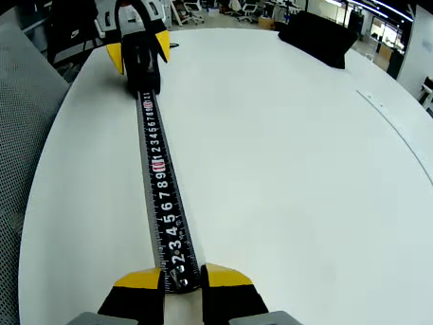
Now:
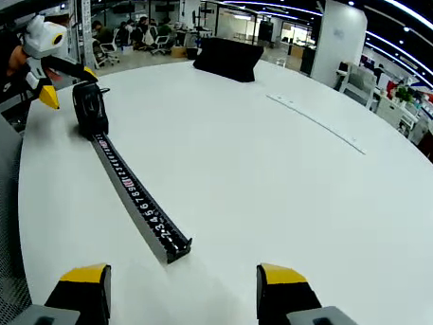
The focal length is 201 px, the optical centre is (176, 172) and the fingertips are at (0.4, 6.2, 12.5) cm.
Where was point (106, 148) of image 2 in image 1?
[150, 111]
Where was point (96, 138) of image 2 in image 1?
[141, 97]
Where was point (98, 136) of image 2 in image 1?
[145, 95]
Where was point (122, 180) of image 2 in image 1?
[152, 160]
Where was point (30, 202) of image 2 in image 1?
[51, 162]
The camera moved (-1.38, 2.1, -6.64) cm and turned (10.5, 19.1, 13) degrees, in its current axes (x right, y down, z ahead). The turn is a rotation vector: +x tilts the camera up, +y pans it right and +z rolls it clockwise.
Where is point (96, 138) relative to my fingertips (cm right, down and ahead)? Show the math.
In image 1: (141, 97)
Lens distortion: too large to triangulate
Depth: about 29.4 cm
Right of the camera: about -12.5 cm
Down from the camera: about -5.3 cm
Offset = (right, down, depth) - fingertips = (-12.5, -5.3, 29.4) - (0.4, 6.2, 12.5) = (-12.9, -11.5, 16.9) cm
If I closed now, would that point be between the fingertips? no
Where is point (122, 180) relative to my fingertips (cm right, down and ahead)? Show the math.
In image 1: (152, 160)
Lens distortion: small
Corrected for the turn = (152, 160) rotated by (-10.5, -19.1, -13) degrees = (80, 212)
Parallax in x = 80 - 122 = -42 px
Pixels from centre = 80 - 176 = -96 px
Depth = (focal length * move right - pixels from centre * move ahead) / parallax = (201 * (-1.38) - (-96) * (-6.64)) / (-42) = (-277.38 - 637.44) / (-42) = -914.82 / (-42) = 21.8 cm
Right of the camera = (x - centre x) * depth / focal length = (122 - 176) * 21.8 / 201 = -5.9 cm
Down from the camera = (y - centre y) * depth / focal length = (180 - 172) * 21.8 / 201 = 0.9 cm
Offset = (right, down, depth) - fingertips = (-5.9, 0.9, 21.8) - (0.4, 6.2, 12.5) = (-6.3, -5.3, 9.3) cm
If I closed now, would that point be between the fingertips? no
